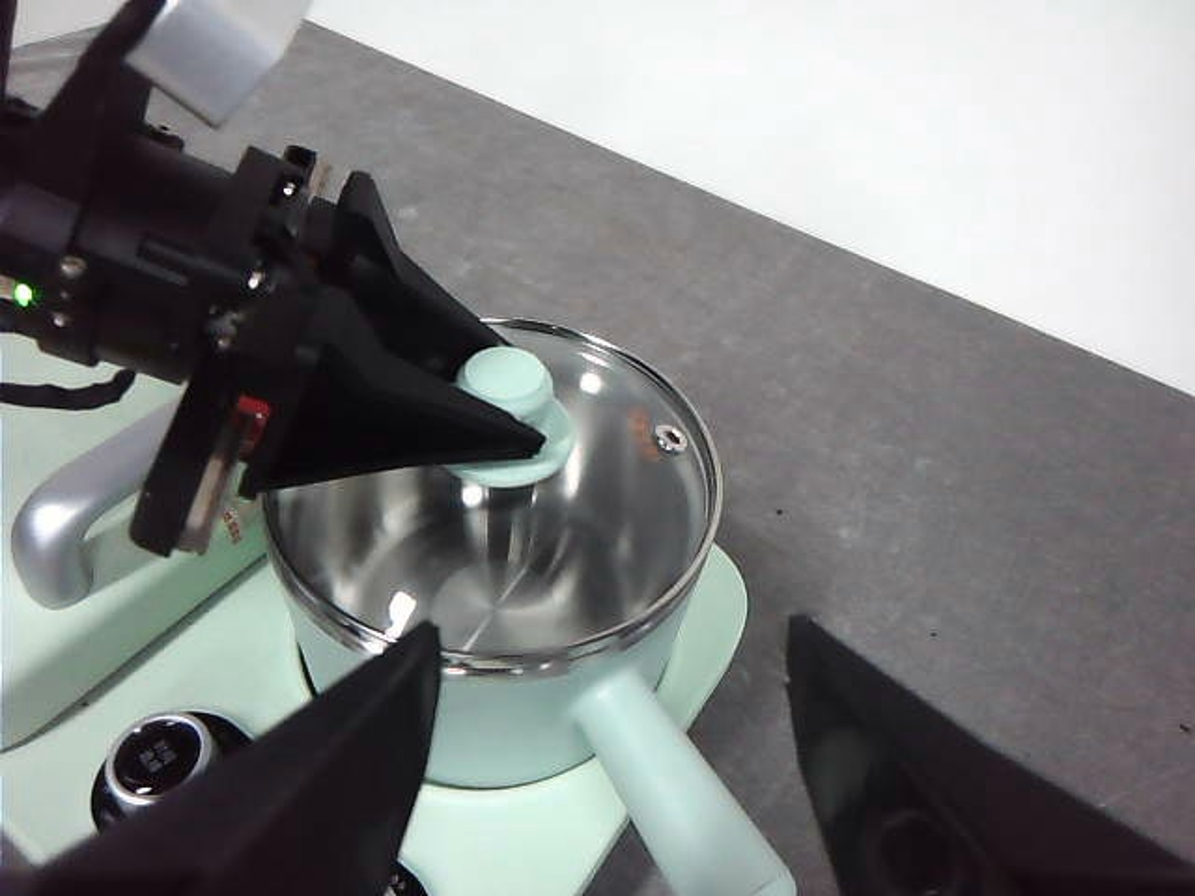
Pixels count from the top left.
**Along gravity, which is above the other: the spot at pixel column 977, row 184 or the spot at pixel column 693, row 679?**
the spot at pixel column 977, row 184

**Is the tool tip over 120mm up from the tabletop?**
yes

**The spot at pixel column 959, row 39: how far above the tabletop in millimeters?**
~174mm

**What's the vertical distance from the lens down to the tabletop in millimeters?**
~369mm

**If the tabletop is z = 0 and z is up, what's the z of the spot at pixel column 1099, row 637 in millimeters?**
~0mm

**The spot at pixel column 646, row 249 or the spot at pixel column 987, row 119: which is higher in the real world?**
the spot at pixel column 987, row 119

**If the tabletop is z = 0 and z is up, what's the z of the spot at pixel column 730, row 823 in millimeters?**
~123mm

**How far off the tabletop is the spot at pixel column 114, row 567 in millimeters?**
~93mm

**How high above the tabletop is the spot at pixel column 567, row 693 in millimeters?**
~123mm

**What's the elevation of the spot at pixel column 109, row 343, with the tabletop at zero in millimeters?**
~220mm

